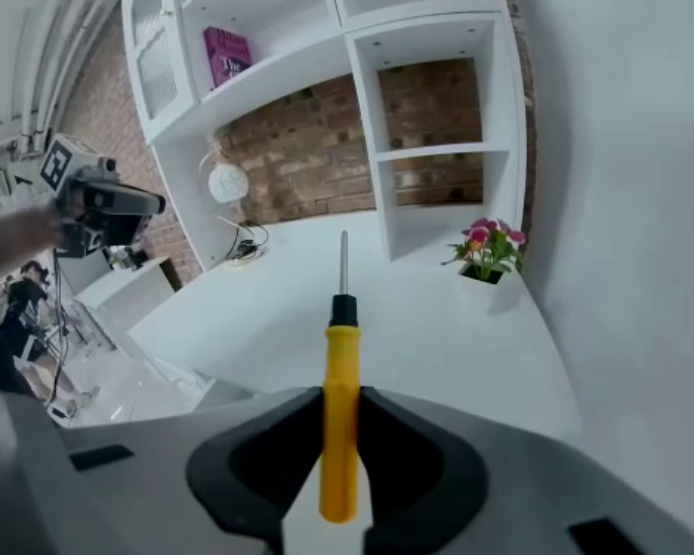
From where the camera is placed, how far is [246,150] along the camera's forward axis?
81.1 cm

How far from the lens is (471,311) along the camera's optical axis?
35.3cm

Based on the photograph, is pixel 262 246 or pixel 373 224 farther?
pixel 262 246

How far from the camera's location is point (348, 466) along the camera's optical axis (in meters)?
0.094

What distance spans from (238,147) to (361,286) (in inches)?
32.18

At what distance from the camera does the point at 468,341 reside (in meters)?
0.306

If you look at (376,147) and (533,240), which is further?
(533,240)

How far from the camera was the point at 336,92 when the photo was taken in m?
0.613

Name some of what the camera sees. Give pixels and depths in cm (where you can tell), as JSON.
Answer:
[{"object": "pink book", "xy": [231, 55]}, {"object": "handle", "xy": [341, 395], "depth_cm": 10.6}, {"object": "flower pot", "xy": [489, 250], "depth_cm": 30.8}]

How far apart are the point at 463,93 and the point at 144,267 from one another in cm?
210.3

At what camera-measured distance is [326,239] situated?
81.7 cm

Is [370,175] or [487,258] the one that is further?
[370,175]

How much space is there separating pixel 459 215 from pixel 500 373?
51.3cm

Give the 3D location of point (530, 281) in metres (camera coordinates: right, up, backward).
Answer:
(0.643, -0.015, -0.649)

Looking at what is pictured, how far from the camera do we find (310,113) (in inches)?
26.49

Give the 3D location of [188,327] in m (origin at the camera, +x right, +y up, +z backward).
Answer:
(-0.399, -0.126, -0.486)

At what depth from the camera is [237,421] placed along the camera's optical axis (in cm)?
6.7

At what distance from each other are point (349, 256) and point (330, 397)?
1.782 ft
